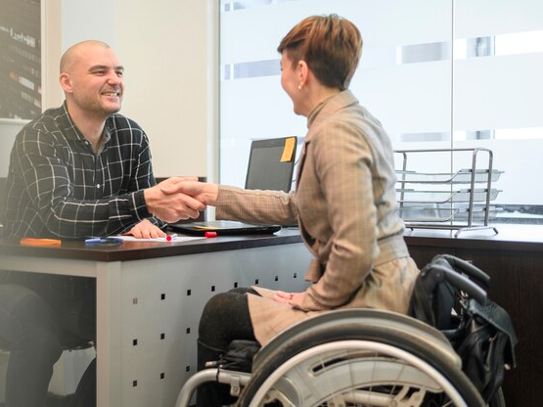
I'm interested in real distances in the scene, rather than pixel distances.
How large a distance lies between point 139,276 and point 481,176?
1229 mm

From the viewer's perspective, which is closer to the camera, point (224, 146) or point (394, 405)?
point (394, 405)

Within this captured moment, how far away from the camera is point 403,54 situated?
3008mm

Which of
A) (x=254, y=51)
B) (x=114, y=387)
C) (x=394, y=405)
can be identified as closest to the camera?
(x=394, y=405)

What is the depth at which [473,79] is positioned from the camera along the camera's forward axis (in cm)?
279

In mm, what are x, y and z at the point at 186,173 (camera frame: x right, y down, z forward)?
(-458, -161, 3476)

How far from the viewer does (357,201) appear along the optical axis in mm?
1215

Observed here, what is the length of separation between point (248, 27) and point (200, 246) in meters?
2.11

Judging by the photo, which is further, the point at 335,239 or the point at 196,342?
the point at 196,342

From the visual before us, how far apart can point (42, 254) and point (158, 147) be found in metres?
2.02

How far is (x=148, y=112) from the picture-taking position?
139 inches

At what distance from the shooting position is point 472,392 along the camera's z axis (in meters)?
1.09

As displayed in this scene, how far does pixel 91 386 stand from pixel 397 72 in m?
1.96

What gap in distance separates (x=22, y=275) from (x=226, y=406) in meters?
0.67

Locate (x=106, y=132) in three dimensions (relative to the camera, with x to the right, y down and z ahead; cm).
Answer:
(-54, -23, 211)

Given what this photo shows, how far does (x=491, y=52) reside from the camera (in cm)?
274

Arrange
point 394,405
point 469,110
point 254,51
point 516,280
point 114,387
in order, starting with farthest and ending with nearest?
point 254,51
point 469,110
point 516,280
point 114,387
point 394,405

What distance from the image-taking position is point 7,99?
0.37m

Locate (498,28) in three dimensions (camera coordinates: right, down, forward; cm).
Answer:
(95, -73, 272)

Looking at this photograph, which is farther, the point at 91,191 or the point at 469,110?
the point at 469,110

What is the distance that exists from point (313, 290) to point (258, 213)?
0.45m

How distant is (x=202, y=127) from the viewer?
346 cm

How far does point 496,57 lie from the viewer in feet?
8.95
